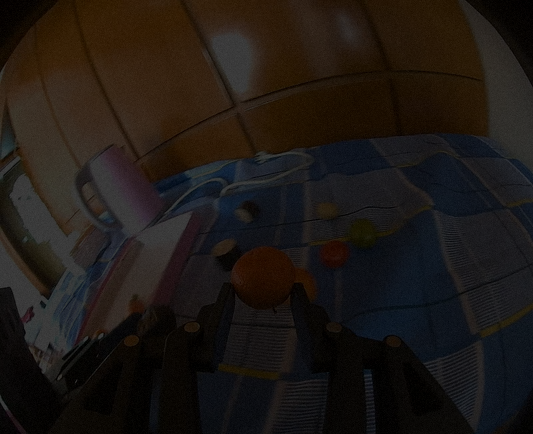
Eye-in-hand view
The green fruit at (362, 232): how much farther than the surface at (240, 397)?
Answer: 2.7 inches behind.
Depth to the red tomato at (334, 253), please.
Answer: Estimated at 7.7 inches.
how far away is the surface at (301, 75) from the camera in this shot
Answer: Somewhere near 14.0 inches.
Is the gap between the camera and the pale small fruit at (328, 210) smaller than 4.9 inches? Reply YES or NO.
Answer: NO
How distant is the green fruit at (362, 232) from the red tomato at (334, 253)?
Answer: approx 1.5 inches
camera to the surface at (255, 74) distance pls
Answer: Estimated at 14.7 inches.
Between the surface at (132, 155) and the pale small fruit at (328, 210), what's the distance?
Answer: It's about 25.8 inches.
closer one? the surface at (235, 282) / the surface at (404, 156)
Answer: The surface at (235, 282) is the nearer one.
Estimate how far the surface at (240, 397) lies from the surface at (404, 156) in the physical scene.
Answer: Roughly 17.4 inches.
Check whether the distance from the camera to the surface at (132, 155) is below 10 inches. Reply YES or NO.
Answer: NO
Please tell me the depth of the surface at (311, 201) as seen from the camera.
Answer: Somewhere near 11.9 inches.
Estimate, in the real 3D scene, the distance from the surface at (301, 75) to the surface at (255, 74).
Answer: That's roughly 4.2 inches.
